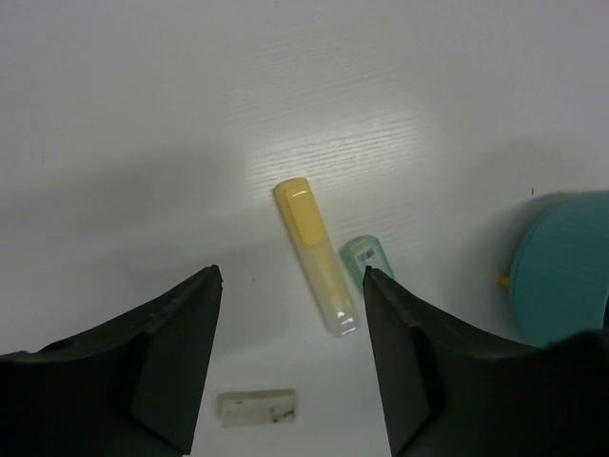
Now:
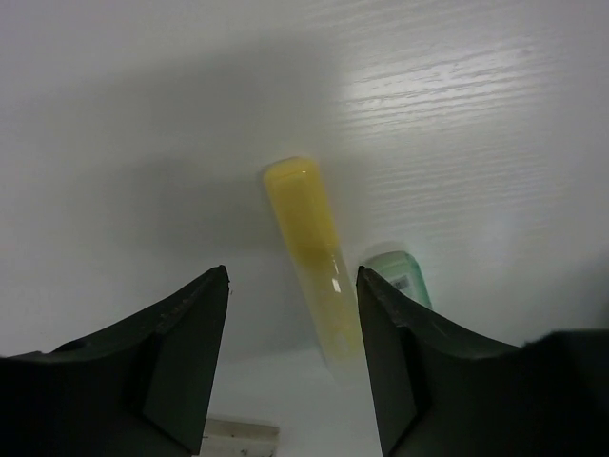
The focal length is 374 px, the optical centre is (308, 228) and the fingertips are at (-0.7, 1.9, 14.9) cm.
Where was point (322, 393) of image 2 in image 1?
[324, 350]
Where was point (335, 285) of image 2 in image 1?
[328, 260]
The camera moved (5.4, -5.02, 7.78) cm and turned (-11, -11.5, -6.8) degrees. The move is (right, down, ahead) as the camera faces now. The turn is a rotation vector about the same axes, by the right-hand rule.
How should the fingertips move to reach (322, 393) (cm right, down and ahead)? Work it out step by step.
Match in image 1: (324, 350)
Lens distortion: small
With the camera's turn undone = (324, 350) rotated by (11, 11.5, 6.8) degrees = (388, 282)
Shift in y = 282 - 393 = -111 px
Pixels from centre = 282 - 228 = 54 px
Depth = (focal length * move down - pixels from centre * move ahead) / shift = (374 * (-5.02) - 54 * 7.78) / (-111) = (-1877.48 - 420.12) / (-111) = -2297.6 / (-111) = 20.7 cm
Right of the camera = (x - centre x) * depth / focal length = (322 - 308) * 20.7 / 374 = 0.8 cm
Down from the camera = (y - centre y) * depth / focal length = (393 - 228) * 20.7 / 374 = 9.1 cm
From the fingertips = (right, down, depth) - fingertips = (0.8, 9.1, 20.7) - (-0.7, 1.9, 14.9) = (1.5, 7.2, 5.8) cm
Would closing now pinch that exact spot? no
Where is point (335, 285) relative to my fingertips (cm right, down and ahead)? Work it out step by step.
Match in image 1: (328, 260)
Lens distortion: small
With the camera's turn undone = (328, 260) rotated by (11, 11.5, 6.8) degrees = (406, 195)
Shift in y = 195 - 285 = -90 px
Pixels from centre = 195 - 228 = -33 px
Depth = (focal length * move down - pixels from centre * move ahead) / shift = (374 * (-5.02) - (-33) * 7.78) / (-90) = (-1877.48 - (-256.74)) / (-90) = -1620.74 / (-90) = 18.0 cm
Right of the camera = (x - centre x) * depth / focal length = (335 - 308) * 18.0 / 374 = 1.3 cm
Down from the camera = (y - centre y) * depth / focal length = (285 - 228) * 18.0 / 374 = 2.7 cm
From the fingertips = (right, down, depth) - fingertips = (1.3, 2.7, 18.0) - (-0.7, 1.9, 14.9) = (2.0, 0.8, 3.1) cm
Would closing now pinch that exact spot? no
